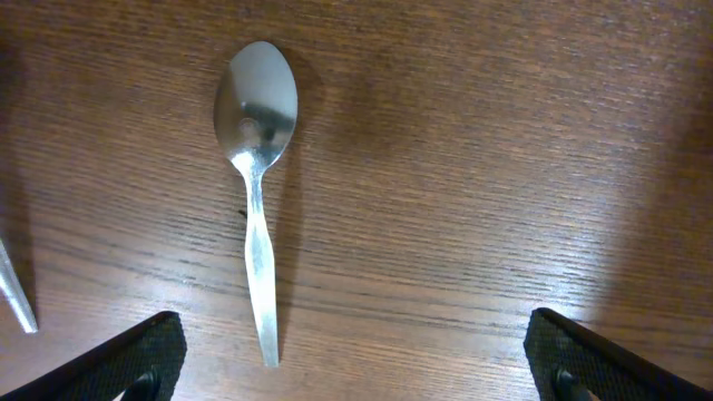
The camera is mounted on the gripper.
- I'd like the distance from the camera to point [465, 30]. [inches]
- 4.5 in
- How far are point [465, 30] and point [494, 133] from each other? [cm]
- 3.5 cm
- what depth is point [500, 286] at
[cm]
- 14.5 cm
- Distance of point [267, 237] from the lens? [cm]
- 14.1 cm
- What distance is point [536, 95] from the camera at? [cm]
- 12.0 cm
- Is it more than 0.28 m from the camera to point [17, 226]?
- no
